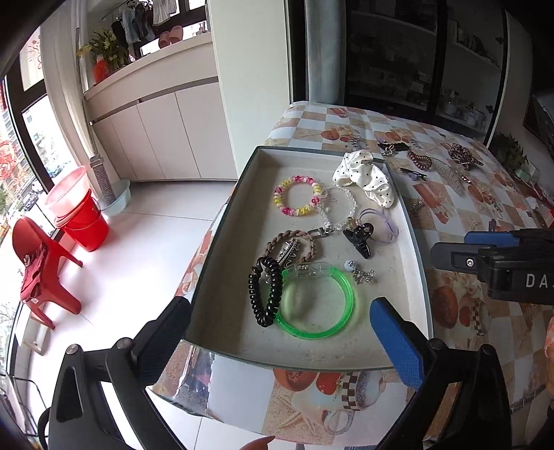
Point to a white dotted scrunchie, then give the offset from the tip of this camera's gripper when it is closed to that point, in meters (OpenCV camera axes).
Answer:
(364,173), offset (0.107, -0.114, 0.115)

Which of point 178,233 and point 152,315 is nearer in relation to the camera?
point 152,315

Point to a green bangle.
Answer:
[317,305]

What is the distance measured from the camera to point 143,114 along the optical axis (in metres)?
0.844

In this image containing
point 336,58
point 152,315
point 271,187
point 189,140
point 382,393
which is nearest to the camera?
point 382,393

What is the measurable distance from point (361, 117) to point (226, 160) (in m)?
0.739

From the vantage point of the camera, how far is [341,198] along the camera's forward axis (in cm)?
28.0

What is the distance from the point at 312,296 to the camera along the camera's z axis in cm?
19.6

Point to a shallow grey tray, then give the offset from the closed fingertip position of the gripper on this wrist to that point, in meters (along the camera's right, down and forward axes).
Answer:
[224,222], offset (-0.058, -0.050, 0.093)

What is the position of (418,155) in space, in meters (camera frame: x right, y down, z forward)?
(0.291, -0.170, 0.358)

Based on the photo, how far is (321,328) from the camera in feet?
0.582

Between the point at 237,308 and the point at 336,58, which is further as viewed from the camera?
the point at 336,58

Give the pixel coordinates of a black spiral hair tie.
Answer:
(264,291)

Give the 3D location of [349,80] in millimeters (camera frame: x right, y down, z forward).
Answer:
(344, -769, 808)

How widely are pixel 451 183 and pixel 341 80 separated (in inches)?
20.41

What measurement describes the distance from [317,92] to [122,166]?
4.564 feet

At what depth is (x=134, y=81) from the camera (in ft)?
2.242

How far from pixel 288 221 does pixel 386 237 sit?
121mm

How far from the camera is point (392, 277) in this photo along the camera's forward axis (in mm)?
205

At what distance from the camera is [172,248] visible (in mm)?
968

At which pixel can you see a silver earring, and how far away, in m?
(360, 273), 0.207 m

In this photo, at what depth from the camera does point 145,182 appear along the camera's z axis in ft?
4.438
